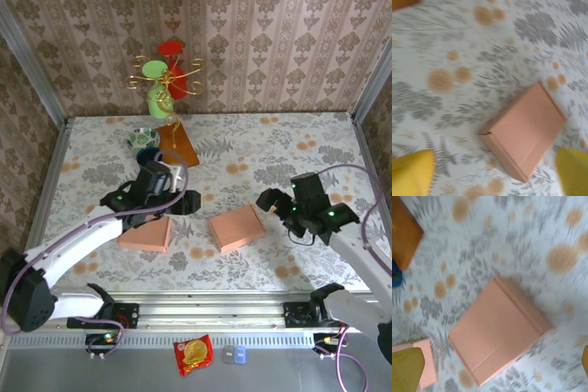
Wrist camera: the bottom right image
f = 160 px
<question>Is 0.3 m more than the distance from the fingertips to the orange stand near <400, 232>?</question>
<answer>No</answer>
